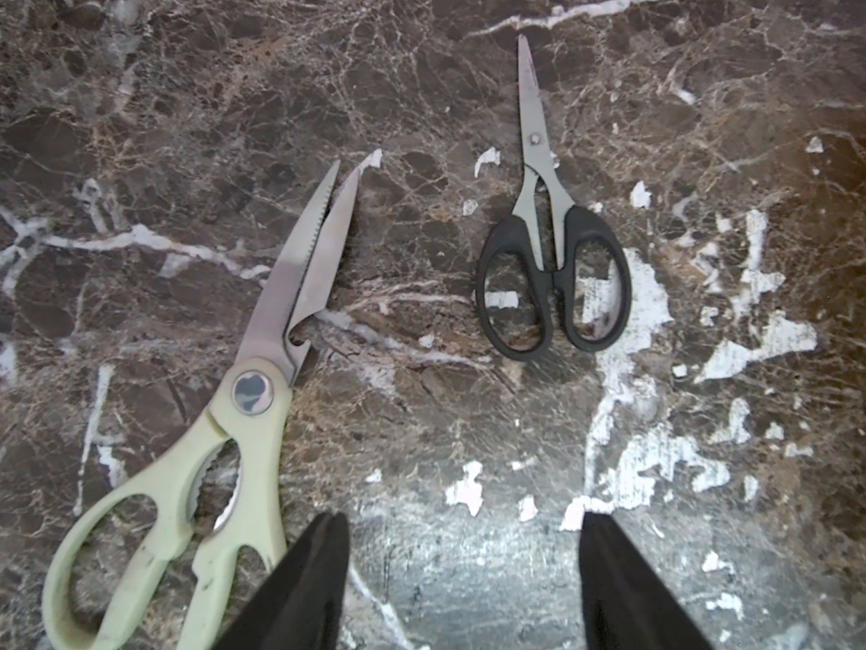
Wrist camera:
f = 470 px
Question: Which way must you shift to be aligned with the small black scissors @ column 577, row 226: left or right?
Answer: right

Question: Where does the small black scissors @ column 577, row 226 lie vertically with respect to the gripper's line of approach, according to the wrist camera in cm? Count up as positive.
Answer: 2.4

Question: Looking down from my wrist, is the cream scissors @ column 243, row 415 off to my left? (yes/no)
Answer: Yes.

Question: Determine the axial distance between the fingertips and the small black scissors @ column 577, row 226. [cm]
Answer: 10.0

Question: How much distance separates the camera from the cream scissors @ column 243, row 415 in cm?
Answer: 16.8

